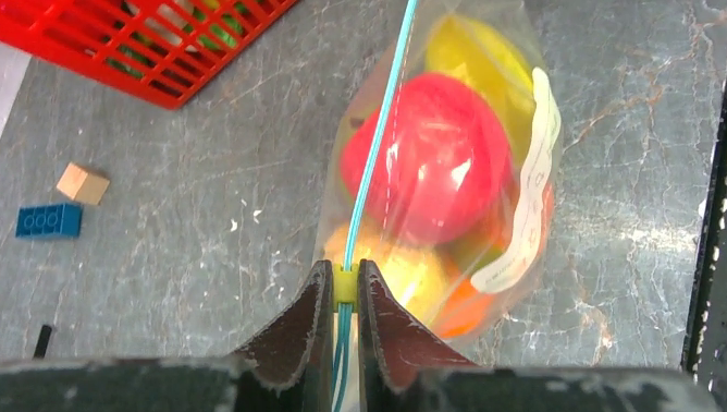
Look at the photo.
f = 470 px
Range to the spot at pixel (x=140, y=237), in cm? -> 44.8
How far does the camera sit from the spot at pixel (x=648, y=274), in cm? -> 31.8
Which is farther away in this picture, the spot at pixel (x=512, y=351) or the spot at pixel (x=192, y=33)? -> spot at pixel (x=192, y=33)
how far away is the spot at pixel (x=133, y=233) from the camera in this shot
Report lengths in cm. -> 45.2
i need the depth for the spot at pixel (x=667, y=13)
Report lengths in cm. -> 35.2
How far off is the spot at pixel (x=606, y=227) from whoever took this picture, in cm? -> 33.2
Estimate the real-world distance between the spot at pixel (x=140, y=237) and the spot at pixel (x=606, y=227). Report lengths in cm. -> 40.3
